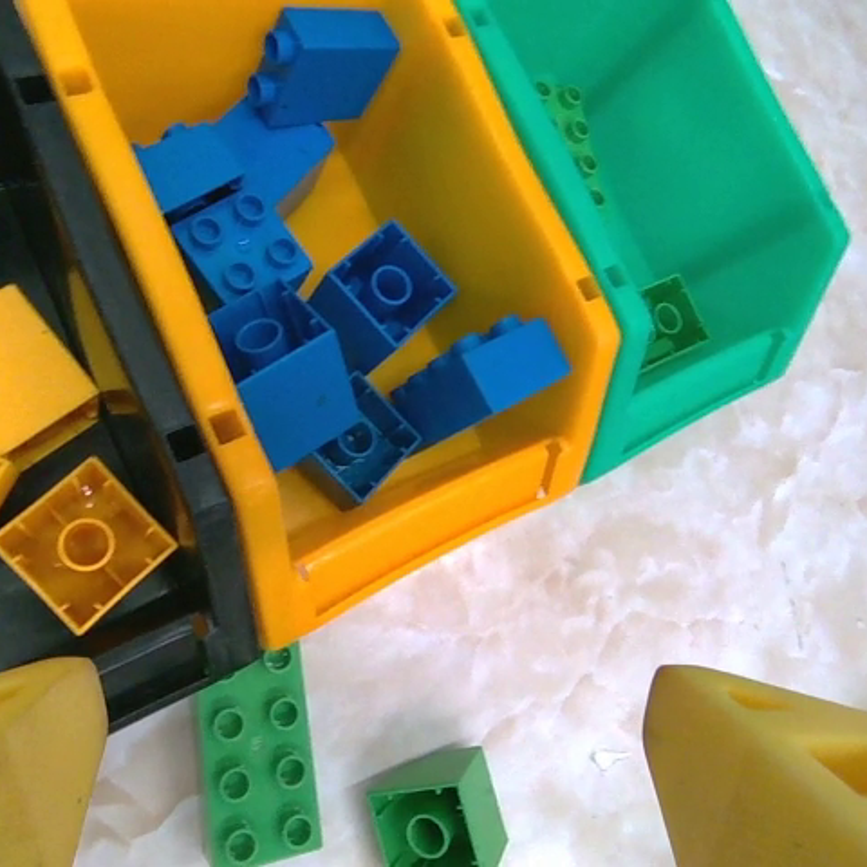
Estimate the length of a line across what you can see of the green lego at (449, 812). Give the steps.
True size ≈ 4.0 cm
Opposite edges: (375, 831), (496, 801)
Size in pixels = √((496 - 375)² + (831 - 801)²) = 125 px
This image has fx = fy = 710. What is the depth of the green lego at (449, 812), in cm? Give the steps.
Depth = focal length · true size / size in pixels = 710 · 4.0 / 125 = 22.7 cm
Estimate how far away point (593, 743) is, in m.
0.262
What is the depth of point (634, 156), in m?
0.307
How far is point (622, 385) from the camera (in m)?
0.221
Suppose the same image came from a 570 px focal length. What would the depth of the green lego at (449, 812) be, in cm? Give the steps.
Depth = focal length · true size / size in pixels = 570 · 4.0 / 125 = 18.2 cm
